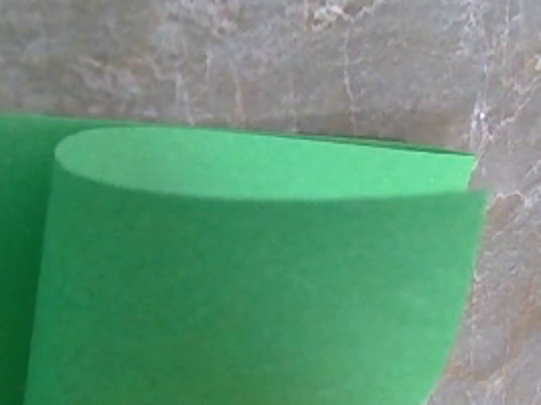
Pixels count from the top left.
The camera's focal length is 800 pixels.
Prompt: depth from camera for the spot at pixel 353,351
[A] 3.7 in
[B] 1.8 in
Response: [A] 3.7 in

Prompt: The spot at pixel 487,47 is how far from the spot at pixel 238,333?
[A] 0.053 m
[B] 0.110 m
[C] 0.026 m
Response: [A] 0.053 m

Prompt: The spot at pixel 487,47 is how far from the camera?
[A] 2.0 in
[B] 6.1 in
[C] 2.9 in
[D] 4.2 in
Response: [D] 4.2 in

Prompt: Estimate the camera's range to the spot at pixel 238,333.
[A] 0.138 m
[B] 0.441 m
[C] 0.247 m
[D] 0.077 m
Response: [D] 0.077 m

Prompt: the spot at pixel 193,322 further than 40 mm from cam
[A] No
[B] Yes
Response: [B] Yes

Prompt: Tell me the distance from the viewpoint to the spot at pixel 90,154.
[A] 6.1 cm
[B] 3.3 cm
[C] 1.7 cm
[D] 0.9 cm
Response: [A] 6.1 cm

